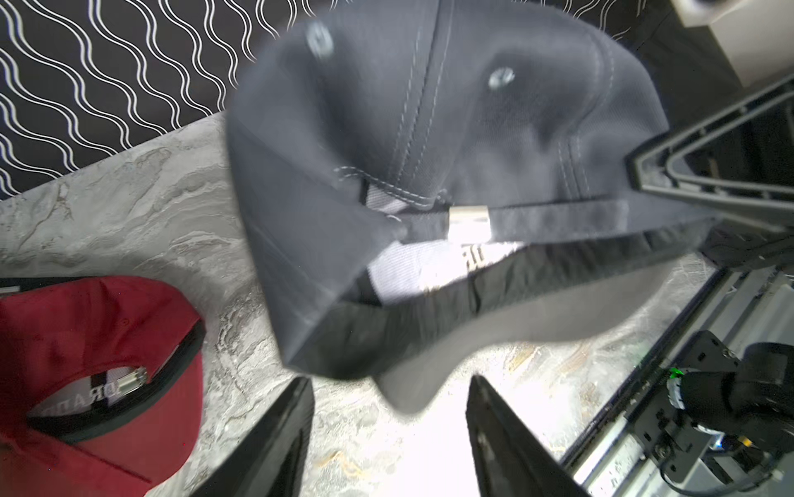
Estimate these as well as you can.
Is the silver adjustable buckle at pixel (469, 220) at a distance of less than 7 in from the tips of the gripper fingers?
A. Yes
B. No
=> A.
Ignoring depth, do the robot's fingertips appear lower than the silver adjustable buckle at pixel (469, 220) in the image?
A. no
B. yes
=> B.
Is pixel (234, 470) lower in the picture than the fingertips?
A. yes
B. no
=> A.
